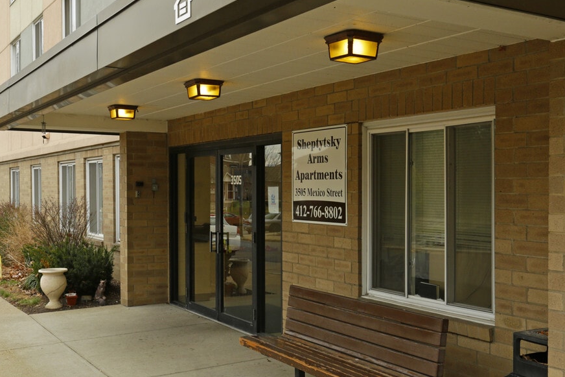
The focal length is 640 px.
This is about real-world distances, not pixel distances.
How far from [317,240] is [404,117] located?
1.66 m

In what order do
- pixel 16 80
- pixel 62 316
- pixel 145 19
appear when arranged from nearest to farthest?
pixel 145 19 < pixel 16 80 < pixel 62 316

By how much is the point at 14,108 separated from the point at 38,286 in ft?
14.1

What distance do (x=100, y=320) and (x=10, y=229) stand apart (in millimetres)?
6380

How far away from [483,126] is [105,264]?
7222 mm

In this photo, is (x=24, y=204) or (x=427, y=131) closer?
(x=427, y=131)

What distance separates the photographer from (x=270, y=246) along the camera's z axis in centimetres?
764

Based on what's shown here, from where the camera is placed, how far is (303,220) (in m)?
6.83

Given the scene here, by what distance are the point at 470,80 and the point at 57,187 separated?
38.6 feet

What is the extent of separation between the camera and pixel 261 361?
6743 mm

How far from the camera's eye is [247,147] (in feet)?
26.2

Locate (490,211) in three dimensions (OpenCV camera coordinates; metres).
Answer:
(1.62, 0.18, 5.12)

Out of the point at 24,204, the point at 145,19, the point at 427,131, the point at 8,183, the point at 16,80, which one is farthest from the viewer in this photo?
the point at 8,183

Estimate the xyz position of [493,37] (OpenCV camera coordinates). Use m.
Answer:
(1.42, -1.02, 4.45)

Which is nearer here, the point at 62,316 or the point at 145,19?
the point at 145,19

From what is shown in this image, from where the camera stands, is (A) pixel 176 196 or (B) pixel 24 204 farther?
(B) pixel 24 204

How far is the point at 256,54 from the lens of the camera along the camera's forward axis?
488 centimetres

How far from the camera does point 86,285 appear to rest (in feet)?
33.3

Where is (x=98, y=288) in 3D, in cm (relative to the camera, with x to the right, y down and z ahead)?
(-299, 162, 1021)

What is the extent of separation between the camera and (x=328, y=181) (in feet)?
21.3

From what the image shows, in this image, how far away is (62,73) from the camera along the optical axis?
20.1 feet

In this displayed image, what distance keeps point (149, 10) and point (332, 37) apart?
4.31 feet

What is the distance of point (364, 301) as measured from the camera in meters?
5.49
